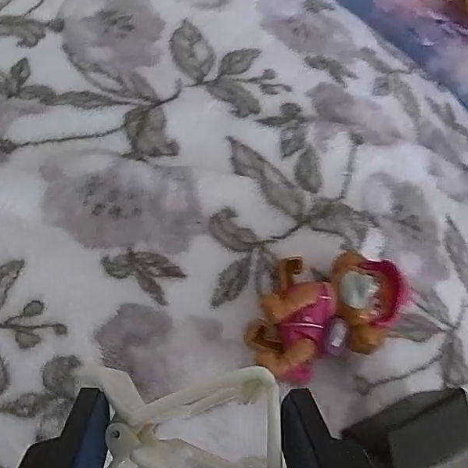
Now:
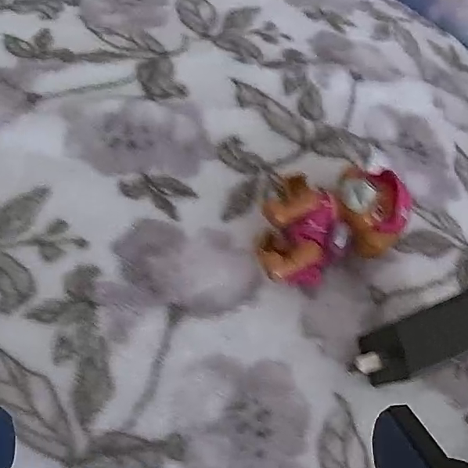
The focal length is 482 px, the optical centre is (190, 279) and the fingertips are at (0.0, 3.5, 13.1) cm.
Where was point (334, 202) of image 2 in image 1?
[332, 296]
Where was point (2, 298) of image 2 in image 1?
out of view
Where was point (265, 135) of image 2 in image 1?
[261, 209]
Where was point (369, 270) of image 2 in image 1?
[357, 359]
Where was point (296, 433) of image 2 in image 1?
out of view
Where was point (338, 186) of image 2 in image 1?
[335, 274]
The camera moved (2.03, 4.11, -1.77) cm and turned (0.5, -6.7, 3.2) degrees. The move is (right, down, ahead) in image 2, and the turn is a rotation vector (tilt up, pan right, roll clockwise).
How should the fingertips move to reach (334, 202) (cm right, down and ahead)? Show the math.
Match in image 1: (332, 296)
Lens distortion: small
Corrected for the turn = (332, 296) rotated by (-0.5, 6.7, -3.2) degrees = (397, 291)
Disparity in y = 291 - 202 = 89 px
Pixels from centre = 291 - 279 = 12 px
Depth = (focal length × move down - pixels from centre × move ahead) / disparity = (482 × 4.11 - 12 × (-1.77)) / 89 = (1981.02 - (-21.24)) / 89 = 2002.26 / 89 = 22.5 cm
Right of the camera ≈ 7.0 cm
Down from the camera ≈ -3.7 cm
From the fingertips = (right, down, depth) - fingertips = (7.0, -3.7, 22.5) - (0.0, 3.5, 13.1) = (7.0, -7.2, 9.4) cm
Between the fingers? no
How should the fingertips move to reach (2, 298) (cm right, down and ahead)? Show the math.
Match in image 1: out of view, so can't triangulate
Depth ≈ 20.2 cm
Right of the camera ≈ -8.3 cm
Down from the camera ≈ 0.9 cm
From the fingertips = (right, down, depth) - fingertips = (-8.3, 0.9, 20.2) - (0.0, 3.5, 13.1) = (-8.3, -2.6, 7.1) cm
Between the fingers? no
